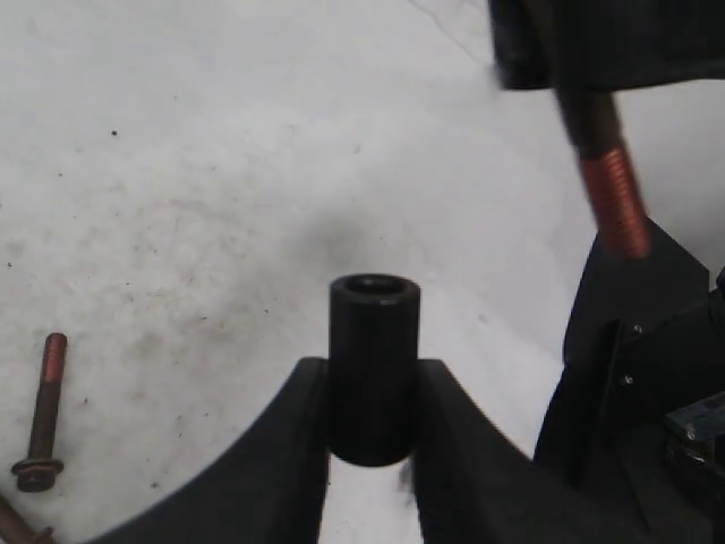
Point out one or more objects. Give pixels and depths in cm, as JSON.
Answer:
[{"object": "black sleeve", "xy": [374, 329], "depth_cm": 10.2}]

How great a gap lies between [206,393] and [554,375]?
28.5 centimetres

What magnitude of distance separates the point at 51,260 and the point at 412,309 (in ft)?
0.89

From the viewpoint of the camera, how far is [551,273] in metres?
0.54

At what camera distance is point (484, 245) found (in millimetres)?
509

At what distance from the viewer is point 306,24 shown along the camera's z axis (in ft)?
1.85

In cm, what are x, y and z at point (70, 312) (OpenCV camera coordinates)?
(-15.5, 3.4, 29.9)

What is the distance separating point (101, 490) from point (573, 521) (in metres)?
0.26

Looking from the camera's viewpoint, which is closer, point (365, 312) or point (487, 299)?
point (365, 312)

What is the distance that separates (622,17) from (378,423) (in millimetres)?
80

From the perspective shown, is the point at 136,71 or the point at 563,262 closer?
the point at 136,71

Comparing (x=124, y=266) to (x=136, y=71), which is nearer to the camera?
(x=124, y=266)

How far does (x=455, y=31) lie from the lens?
2.356 feet

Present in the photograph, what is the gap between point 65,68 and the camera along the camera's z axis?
386mm

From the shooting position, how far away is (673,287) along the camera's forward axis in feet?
2.12

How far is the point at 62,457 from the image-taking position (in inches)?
10.31

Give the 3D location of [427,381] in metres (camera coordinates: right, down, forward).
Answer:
(0.012, 0.025, 0.103)

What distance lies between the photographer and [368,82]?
56.4cm
